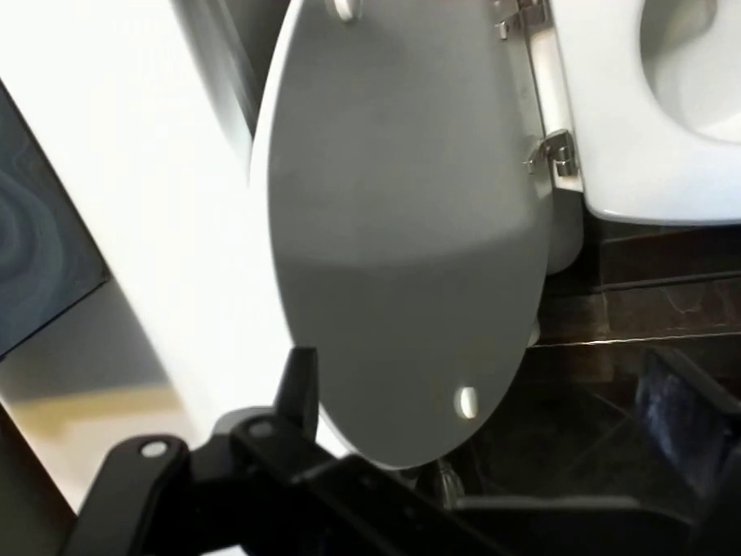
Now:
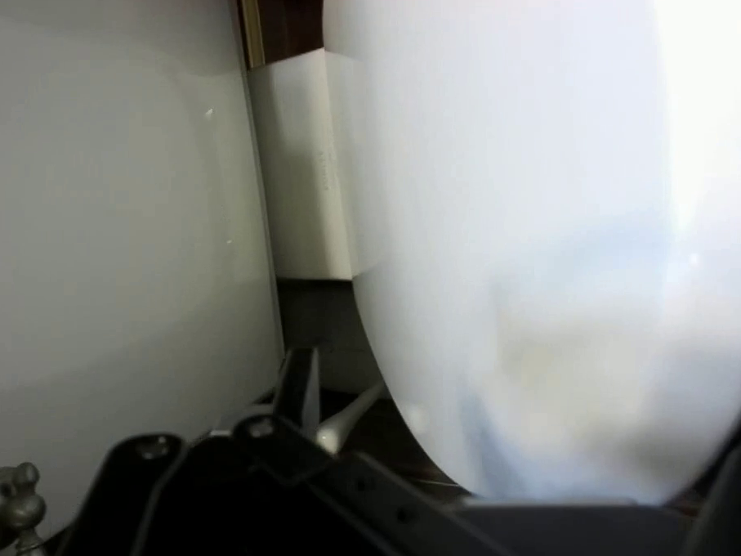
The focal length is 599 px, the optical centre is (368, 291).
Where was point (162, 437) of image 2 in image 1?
on the gripper
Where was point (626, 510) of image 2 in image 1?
on the gripper
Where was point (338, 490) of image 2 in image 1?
on the gripper
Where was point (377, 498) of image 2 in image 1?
on the gripper
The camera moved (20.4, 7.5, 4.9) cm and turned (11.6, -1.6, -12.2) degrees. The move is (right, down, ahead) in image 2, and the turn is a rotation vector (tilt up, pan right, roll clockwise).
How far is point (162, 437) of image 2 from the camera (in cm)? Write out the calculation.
Match in image 1: it moves with the camera, so can't triangulate
Depth by eye ≈ 11.0 cm
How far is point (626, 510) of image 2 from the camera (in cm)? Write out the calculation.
Match in image 1: it moves with the camera, so can't triangulate
Depth by eye ≈ 9.4 cm
